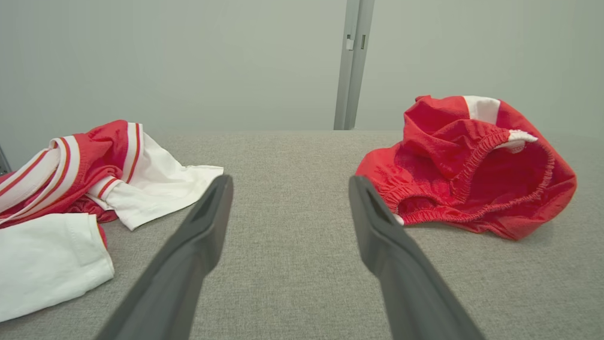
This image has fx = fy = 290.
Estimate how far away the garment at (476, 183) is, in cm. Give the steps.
Physical span: about 17.6 cm
Opposite edges: (405, 112), (528, 234)
Apparent span = sqrt((528 - 405)^2 + (234 - 112)^2) = 173 px
Depth = focal length * physical span / apparent span = 290 * 17.6 / 173 = 29.5 cm
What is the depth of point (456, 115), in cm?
31.4
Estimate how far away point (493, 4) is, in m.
0.733
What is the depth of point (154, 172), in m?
0.347
